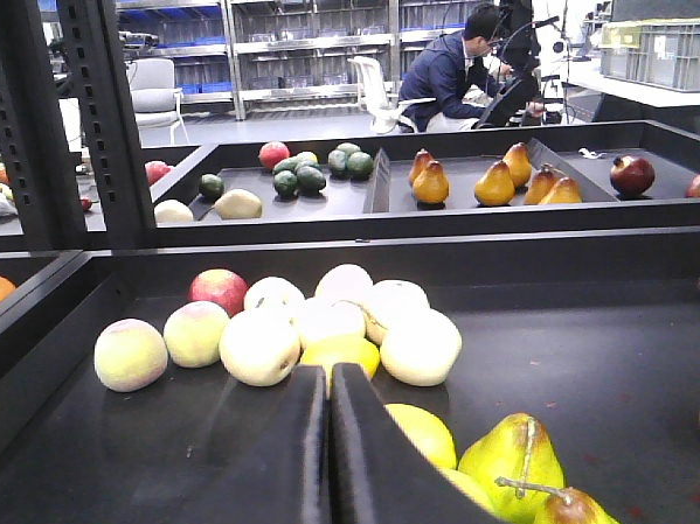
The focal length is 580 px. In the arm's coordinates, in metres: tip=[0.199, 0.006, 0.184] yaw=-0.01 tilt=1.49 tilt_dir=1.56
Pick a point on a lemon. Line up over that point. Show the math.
Lemon: at (425, 431)
Going straight down, the gripper lands: below the image
Offset right in the image ~ 0.079 m
Offset up in the image ~ 0.256 m
Image right, in the arm's axes = (cos(yaw), sin(yaw)) = (cos(-0.01), sin(-0.01)) = (1.000, -0.010)
Image up, in the arm's axes = (-sin(yaw), cos(yaw)) = (0.010, 1.000)
Move = offset right * image right + offset up * image up = 0.079 * (1.000, -0.010) + 0.256 * (0.010, 1.000) = (0.082, 0.255) m
New position = tip + move = (0.199, 0.006) + (0.082, 0.255) = (0.281, 0.261) m
Length of the move = sqrt(0.082**2 + 0.255**2) = 0.268 m
Lined up before the move (within 0.02 m)? 0.268 >= 0.02, so no
